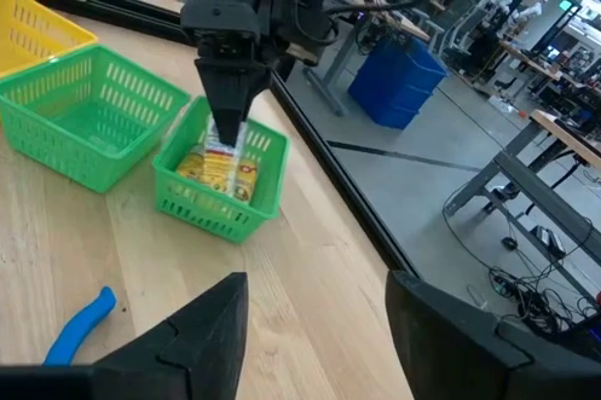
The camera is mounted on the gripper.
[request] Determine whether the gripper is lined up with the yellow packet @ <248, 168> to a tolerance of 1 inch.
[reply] Nope
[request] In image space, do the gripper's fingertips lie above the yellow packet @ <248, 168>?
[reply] Nope
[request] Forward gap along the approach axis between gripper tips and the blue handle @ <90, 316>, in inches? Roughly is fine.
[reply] Approx. 5 inches
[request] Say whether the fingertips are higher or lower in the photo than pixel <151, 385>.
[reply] Higher
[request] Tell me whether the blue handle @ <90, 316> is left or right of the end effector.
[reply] Left
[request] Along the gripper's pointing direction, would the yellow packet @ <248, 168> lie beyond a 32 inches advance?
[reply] Nope
